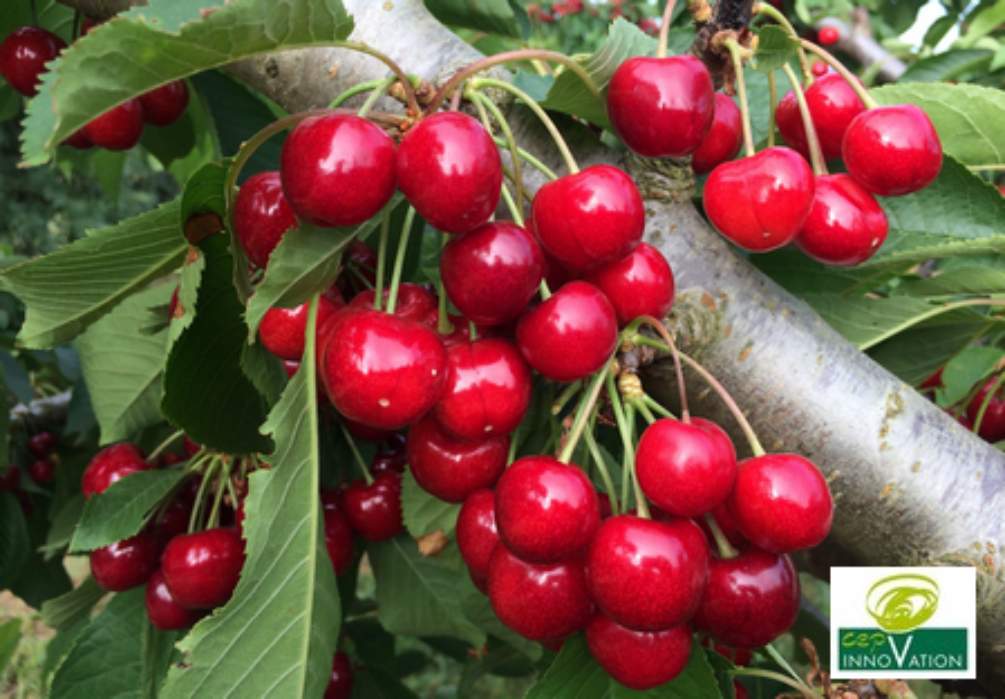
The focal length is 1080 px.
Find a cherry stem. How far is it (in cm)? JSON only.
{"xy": [806, 124], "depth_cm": 27.5}
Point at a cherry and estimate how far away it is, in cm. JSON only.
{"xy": [451, 171], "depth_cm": 22.2}
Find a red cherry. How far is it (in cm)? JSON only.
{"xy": [647, 572], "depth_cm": 22.7}
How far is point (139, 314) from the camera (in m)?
0.395
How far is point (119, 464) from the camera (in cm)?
37.7
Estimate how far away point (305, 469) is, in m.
0.257
